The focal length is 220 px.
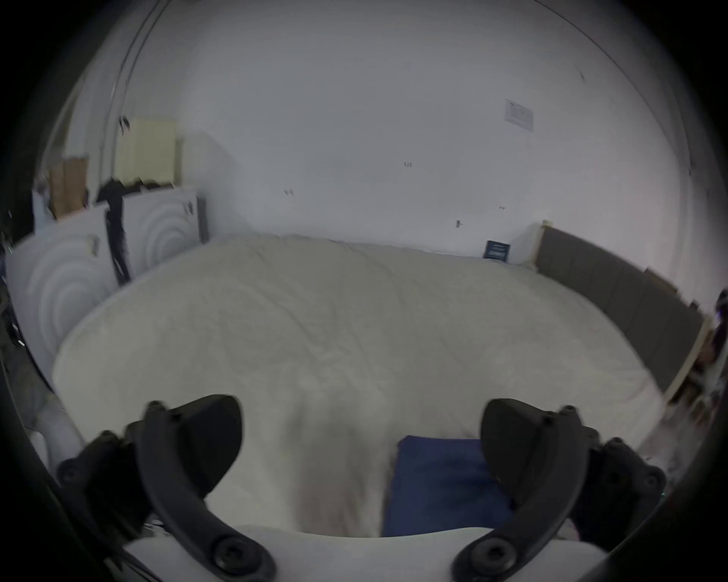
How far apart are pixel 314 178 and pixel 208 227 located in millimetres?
821

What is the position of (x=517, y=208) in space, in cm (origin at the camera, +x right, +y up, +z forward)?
(94.3, 51.5, 105.0)

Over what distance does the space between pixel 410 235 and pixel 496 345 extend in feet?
2.82

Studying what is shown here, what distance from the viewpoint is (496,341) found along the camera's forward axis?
1.498 ft

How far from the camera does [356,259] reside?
856 mm

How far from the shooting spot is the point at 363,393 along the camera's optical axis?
314 mm

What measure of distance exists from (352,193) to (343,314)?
0.83m

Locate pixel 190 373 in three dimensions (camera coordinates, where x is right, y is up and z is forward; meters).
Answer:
(-0.304, -0.142, 0.280)

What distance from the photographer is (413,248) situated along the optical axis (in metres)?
1.21

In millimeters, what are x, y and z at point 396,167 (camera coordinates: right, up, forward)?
(168, 660, 1013)

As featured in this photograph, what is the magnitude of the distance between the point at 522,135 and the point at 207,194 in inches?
79.52

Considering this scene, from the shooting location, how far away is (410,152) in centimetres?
97.0

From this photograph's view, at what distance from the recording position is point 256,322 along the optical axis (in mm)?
431

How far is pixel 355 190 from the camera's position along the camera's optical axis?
107.8 centimetres

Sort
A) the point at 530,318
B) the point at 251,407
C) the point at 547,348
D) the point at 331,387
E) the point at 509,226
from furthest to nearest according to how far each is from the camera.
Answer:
the point at 509,226 > the point at 530,318 > the point at 547,348 > the point at 331,387 > the point at 251,407

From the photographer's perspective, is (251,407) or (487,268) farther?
(487,268)

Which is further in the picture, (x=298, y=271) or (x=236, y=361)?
(x=298, y=271)

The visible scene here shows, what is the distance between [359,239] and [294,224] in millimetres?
387

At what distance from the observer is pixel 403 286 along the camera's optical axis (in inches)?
26.57

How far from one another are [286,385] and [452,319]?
0.42 meters

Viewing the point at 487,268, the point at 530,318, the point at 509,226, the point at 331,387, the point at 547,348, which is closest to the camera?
the point at 331,387

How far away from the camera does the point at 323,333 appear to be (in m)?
0.43

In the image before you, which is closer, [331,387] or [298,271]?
[331,387]
